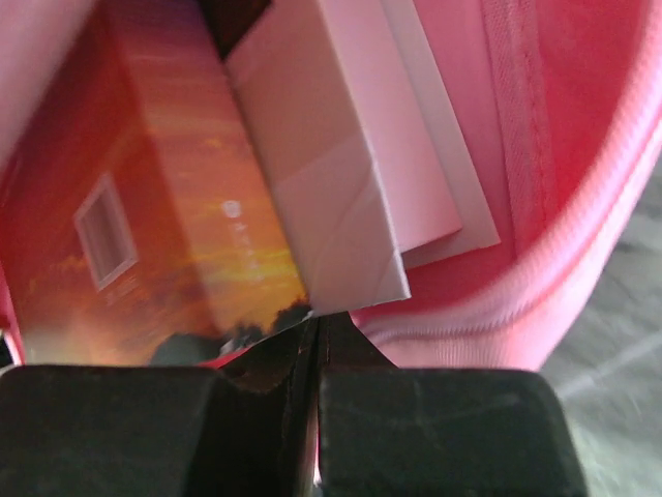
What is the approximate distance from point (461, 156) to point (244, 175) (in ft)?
0.215

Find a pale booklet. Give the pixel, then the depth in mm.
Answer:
(341, 176), 91 mm

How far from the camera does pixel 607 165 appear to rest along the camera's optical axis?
10.0cm

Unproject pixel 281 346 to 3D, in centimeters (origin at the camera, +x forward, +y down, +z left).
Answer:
(9.0, 2.2, 1.3)

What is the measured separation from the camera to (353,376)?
0.033m

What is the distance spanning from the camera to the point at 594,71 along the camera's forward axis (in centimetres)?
10.6

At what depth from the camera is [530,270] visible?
10.7 centimetres

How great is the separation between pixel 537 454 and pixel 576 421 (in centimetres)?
13.8

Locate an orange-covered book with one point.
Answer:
[155, 238]

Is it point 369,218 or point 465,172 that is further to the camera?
point 465,172

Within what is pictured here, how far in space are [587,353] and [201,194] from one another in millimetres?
129

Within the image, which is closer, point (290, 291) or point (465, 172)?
point (290, 291)

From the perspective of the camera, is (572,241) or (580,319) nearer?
(572,241)

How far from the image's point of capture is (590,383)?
5.28 inches

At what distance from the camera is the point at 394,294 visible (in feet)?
0.292

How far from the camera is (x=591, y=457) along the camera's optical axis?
13.9cm

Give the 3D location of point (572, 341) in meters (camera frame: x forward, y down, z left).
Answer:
(0.135, 0.032, -0.078)

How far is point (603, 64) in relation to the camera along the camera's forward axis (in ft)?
0.343
